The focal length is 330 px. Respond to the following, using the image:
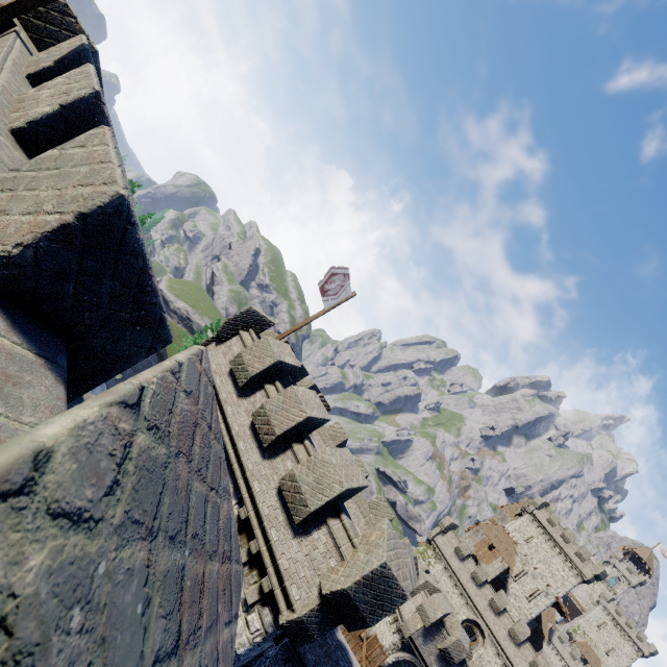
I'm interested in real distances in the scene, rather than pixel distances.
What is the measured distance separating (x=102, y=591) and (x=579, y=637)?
392 feet

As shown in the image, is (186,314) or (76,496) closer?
(76,496)

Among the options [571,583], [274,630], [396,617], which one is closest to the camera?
[274,630]

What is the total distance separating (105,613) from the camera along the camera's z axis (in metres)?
0.60

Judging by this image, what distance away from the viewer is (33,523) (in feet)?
1.53

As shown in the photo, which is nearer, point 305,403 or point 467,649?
point 305,403

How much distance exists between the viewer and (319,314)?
14.9 metres

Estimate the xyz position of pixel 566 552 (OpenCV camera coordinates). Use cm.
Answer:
(3473, 3271, 4972)

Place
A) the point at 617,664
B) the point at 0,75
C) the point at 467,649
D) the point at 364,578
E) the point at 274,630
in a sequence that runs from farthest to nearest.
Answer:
the point at 617,664, the point at 467,649, the point at 274,630, the point at 364,578, the point at 0,75

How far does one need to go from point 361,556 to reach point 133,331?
28.6ft

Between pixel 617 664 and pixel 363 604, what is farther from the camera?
pixel 617 664

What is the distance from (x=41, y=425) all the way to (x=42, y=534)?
7.2 inches

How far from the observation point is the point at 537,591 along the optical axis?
4850cm

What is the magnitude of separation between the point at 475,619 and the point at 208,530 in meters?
53.4

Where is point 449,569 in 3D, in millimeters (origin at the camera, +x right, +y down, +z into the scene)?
(14787, 30038, 42438)

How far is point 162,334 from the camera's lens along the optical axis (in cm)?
277

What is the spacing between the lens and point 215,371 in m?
13.3

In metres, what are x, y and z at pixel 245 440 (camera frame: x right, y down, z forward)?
(-3.01, 3.65, 11.41)

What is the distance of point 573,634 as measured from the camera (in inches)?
3081

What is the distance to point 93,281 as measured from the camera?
2225 millimetres

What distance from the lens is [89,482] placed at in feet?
1.97

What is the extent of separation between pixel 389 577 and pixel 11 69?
11.8 m

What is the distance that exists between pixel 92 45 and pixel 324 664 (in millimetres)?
30450
